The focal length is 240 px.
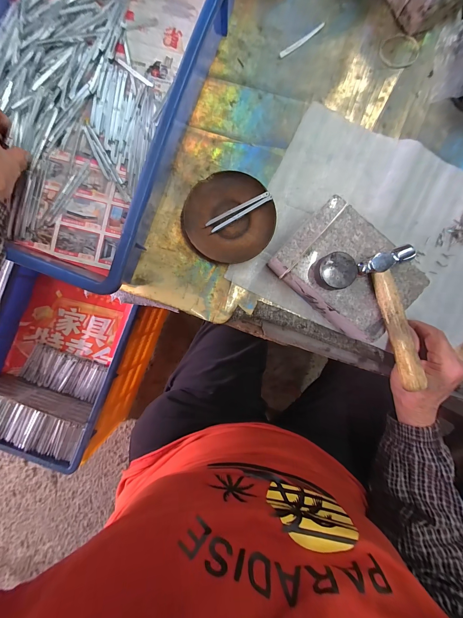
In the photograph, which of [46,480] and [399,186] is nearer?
[399,186]

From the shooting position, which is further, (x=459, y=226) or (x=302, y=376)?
(x=302, y=376)

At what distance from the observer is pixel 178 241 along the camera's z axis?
0.327 m

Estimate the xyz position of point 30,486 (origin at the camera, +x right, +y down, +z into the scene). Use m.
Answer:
(-0.716, 0.631, 0.867)

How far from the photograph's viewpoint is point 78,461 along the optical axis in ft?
1.734

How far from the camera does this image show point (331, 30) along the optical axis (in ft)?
1.074

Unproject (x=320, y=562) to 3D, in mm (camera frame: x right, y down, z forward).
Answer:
(70, 199, 191)

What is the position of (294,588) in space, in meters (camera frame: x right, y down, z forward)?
(0.047, 0.206, 0.180)

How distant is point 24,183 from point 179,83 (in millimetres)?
233

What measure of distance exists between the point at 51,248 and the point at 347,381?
497 millimetres

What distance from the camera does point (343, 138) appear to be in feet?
1.078

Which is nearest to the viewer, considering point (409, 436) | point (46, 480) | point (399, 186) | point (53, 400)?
point (409, 436)

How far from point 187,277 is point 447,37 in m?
0.476

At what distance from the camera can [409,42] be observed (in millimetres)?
328

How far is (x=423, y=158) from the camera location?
323mm

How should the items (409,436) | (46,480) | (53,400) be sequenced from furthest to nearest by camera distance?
1. (46,480)
2. (53,400)
3. (409,436)

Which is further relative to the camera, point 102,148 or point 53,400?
point 53,400

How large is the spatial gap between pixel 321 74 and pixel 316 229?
23.9cm

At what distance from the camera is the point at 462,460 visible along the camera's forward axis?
0.647 metres

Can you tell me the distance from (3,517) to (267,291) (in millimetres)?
1274

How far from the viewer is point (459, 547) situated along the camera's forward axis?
269 mm

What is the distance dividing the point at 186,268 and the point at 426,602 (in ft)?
1.242

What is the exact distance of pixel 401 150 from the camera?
325mm
